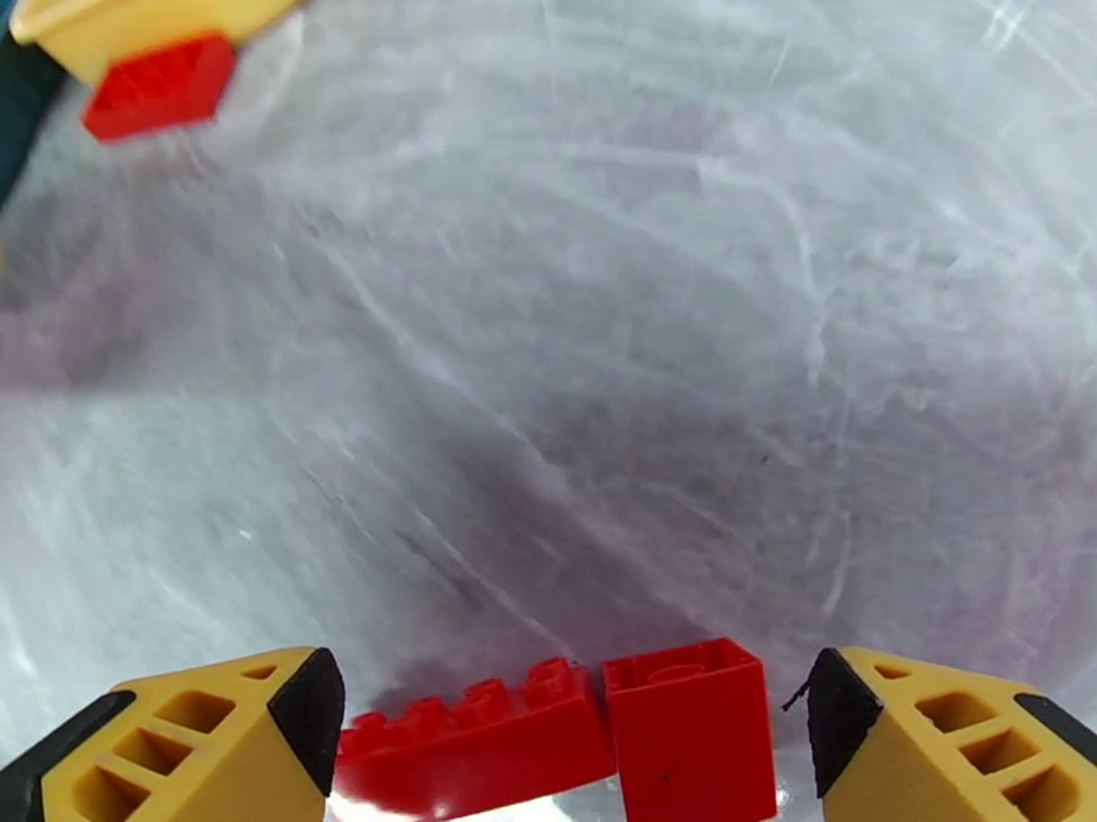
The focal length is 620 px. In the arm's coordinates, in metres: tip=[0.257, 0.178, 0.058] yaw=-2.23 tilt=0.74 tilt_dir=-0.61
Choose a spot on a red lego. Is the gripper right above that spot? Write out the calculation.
Red lego: at (689, 706)
Where the gripper would land: (589, 642)
Error right in the picture ≈ 0.020 m
Error up in the picture ≈ -0.009 m
Picture right, in the arm's axes = (cos(yaw), sin(yaw)) = (cos(-2.23), sin(-2.23)) = (-0.612, -0.790)
Picture up, in the arm's axes = (-sin(yaw), cos(yaw)) = (0.790, -0.612)
Move = error right × picture right + error up × picture up = 0.020 × (-0.612, -0.790) + (-0.009) × (0.790, -0.612) = (-0.019, -0.010) m
Goal = tip + move = (0.257, 0.178) + (-0.019, -0.010) = (0.238, 0.168) m
Distance to move = √((-0.019)² + (-0.010)²) = 0.021 m
Lined up (within 0.02 m)? 0.021 ≥ 0.02, so no
